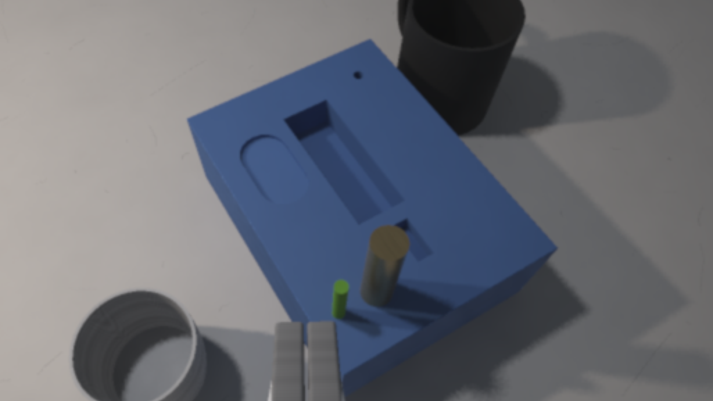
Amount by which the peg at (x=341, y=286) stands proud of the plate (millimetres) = 40
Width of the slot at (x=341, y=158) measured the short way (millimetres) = 36
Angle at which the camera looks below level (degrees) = 58
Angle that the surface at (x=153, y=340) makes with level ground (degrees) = 0
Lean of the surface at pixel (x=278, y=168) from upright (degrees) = 90
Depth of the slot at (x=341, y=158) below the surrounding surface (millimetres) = 23
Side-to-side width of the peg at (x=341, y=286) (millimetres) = 8
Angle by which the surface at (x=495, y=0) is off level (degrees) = 90
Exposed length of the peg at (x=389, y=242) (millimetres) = 63
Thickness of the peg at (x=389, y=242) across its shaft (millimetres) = 20
